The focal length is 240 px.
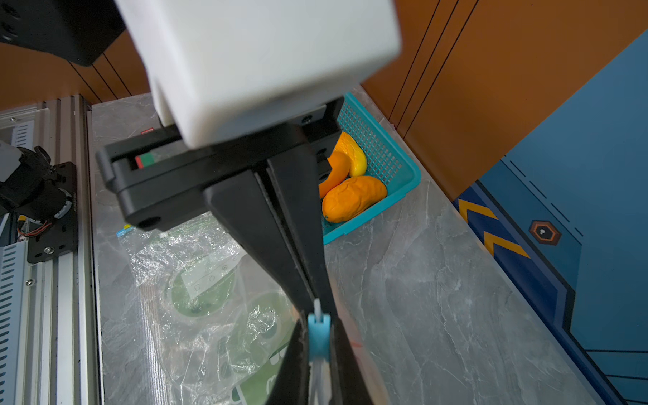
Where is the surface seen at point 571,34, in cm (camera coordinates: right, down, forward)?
(32.4, -20.4, 31.4)

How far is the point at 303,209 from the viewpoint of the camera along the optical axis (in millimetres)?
97

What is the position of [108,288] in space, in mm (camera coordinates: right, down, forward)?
(-379, 140, 420)

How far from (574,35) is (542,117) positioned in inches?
4.05

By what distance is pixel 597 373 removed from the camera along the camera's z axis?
0.442m

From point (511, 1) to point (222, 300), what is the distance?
0.641 meters

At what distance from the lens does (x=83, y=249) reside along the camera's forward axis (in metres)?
0.442

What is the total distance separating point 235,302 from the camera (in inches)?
16.83

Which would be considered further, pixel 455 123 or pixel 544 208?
pixel 455 123

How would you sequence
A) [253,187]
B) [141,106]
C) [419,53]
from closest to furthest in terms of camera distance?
[253,187] → [419,53] → [141,106]

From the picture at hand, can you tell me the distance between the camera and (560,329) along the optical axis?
1.551 feet

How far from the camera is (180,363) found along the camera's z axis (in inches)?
15.09

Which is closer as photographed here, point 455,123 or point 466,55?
point 466,55

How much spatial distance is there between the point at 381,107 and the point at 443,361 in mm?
589

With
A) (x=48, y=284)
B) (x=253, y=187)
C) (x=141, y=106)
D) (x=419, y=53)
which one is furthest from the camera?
(x=141, y=106)

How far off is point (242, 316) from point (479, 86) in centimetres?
57.3

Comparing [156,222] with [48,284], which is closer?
[156,222]

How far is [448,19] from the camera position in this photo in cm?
44.6

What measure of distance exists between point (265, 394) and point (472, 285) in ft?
1.374

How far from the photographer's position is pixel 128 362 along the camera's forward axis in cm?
37.9

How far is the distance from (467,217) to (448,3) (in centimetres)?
41.2

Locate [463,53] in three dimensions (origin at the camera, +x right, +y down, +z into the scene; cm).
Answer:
(25.9, -25.9, 44.5)

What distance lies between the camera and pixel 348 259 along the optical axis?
48.6 cm
